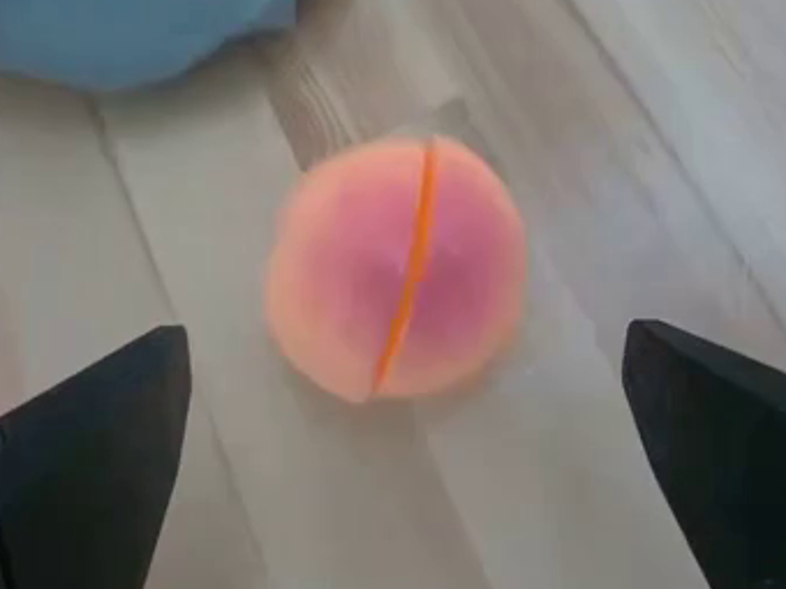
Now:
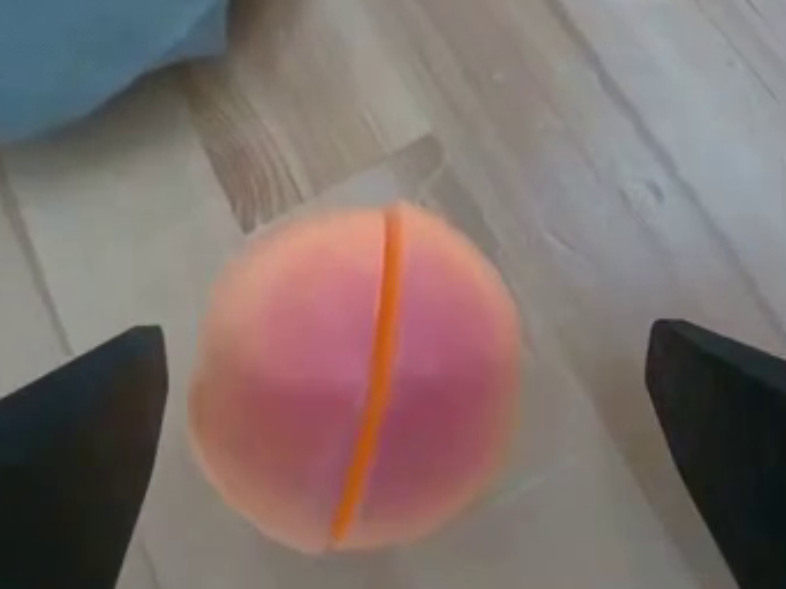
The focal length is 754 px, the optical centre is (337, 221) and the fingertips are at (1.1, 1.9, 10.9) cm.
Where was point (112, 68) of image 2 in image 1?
[203, 33]
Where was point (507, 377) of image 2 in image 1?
[514, 270]
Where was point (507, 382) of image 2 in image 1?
[514, 274]
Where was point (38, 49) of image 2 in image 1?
[144, 16]
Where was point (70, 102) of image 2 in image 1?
[163, 63]
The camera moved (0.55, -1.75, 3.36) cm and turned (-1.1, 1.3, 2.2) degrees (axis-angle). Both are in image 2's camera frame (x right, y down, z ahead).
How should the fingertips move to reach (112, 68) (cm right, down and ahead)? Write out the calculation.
In image 1: (203, 33)
Lens distortion: small
With the camera's turn undone = (203, 33) rotated by (1.1, -1.3, -2.2) degrees = (177, 22)
Parallax in x = 177 - 112 = 65 px
Pixels from centre = 177 - 337 = -160 px
Depth = (focal length × move right - pixels from centre × move ahead) / parallax = (754 × 0.55 - (-160) × 3.36) / 65 = (414.7 - (-537.6)) / 65 = 952.3 / 65 = 14.7 cm
Right of the camera = (x - centre x) × depth / focal length = (112 - 337) × 14.7 / 754 = -4.4 cm
Down from the camera = (y - centre y) × depth / focal length = (68 - 221) × 14.7 / 754 = -3.0 cm
From the fingertips = (right, down, depth) - fingertips = (-4.4, -3.0, 14.7) - (1.1, 1.9, 10.9) = (-5.5, -4.9, 3.8) cm
Between the fingers? no
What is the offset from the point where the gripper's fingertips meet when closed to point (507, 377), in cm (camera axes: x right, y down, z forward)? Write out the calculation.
In image 1: (514, 270)
Lens distortion: small
With the camera's turn undone = (514, 270) rotated by (1.1, -1.3, -2.2) degrees = (497, 249)
Parallax in y = 249 - 377 = -128 px
Pixels from centre = 249 - 221 = 28 px
Depth = (focal length × move down - pixels from centre × move ahead) / parallax = (754 × (-1.75) - 28 × 3.36) / (-128) = (-1319.5 - 94.08) / (-128) = -1413.58 / (-128) = 11.0 cm
Right of the camera = (x - centre x) × depth / focal length = (507 - 337) × 11.0 / 754 = 2.5 cm
Down from the camera = (y - centre y) × depth / focal length = (377 - 221) × 11.0 / 754 = 2.3 cm
From the fingertips = (right, down, depth) - fingertips = (2.5, 2.3, 11.0) - (1.1, 1.9, 10.9) = (1.4, 0.4, 0.1) cm
Between the fingers? yes
